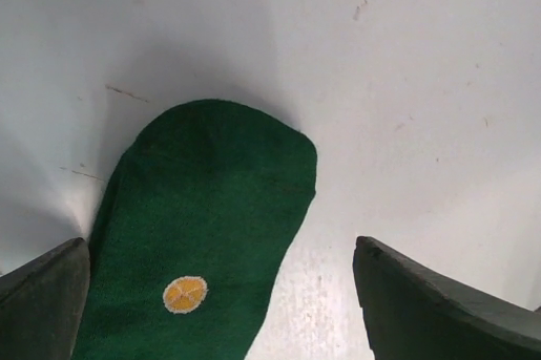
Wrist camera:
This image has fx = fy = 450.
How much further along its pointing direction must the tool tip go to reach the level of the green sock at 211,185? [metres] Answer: Around 0.017 metres forward.
